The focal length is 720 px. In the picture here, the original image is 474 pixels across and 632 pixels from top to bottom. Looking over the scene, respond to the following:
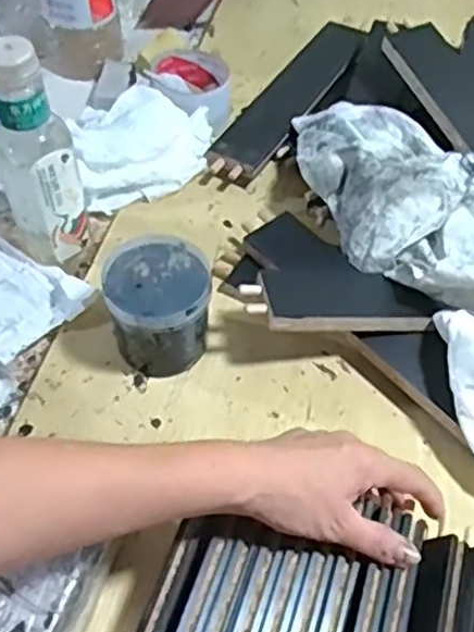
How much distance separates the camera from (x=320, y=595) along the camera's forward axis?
43.0cm

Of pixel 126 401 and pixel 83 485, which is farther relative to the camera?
pixel 126 401

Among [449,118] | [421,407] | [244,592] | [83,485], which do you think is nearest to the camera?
[83,485]

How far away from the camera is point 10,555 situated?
0.353 meters

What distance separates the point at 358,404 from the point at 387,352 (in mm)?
48

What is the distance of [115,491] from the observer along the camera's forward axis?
1.234 ft

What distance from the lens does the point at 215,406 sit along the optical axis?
578 millimetres

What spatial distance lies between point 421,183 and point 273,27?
0.431 meters

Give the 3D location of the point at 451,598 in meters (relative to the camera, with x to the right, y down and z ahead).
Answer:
(0.132, 0.174, 0.430)

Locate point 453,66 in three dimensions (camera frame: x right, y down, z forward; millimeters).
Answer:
(219, -249, 746)

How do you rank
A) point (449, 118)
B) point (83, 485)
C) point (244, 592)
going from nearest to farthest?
point (83, 485) → point (244, 592) → point (449, 118)

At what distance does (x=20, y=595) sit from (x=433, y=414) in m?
0.327

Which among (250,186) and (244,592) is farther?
(250,186)

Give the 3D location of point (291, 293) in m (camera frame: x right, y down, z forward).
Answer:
(0.044, -0.017, 0.580)

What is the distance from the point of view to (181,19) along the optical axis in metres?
0.981

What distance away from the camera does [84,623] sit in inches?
18.06

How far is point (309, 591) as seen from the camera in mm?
432

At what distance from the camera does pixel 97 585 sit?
1.549 ft

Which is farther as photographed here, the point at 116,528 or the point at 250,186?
the point at 250,186

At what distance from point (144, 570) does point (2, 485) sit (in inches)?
7.17

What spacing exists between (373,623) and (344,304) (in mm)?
259

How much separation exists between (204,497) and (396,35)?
54.7 centimetres

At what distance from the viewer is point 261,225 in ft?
2.228
